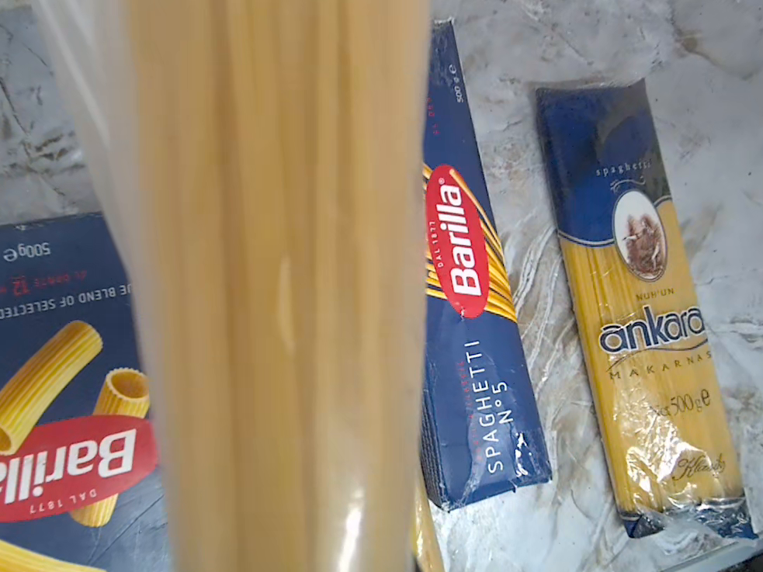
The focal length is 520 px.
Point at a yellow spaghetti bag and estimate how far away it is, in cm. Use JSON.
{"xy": [642, 327], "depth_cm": 33.0}
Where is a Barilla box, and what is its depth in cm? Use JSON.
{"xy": [11, 451], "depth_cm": 21.6}
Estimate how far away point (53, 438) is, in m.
0.220
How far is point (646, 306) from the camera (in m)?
0.332
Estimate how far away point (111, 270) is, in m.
0.231
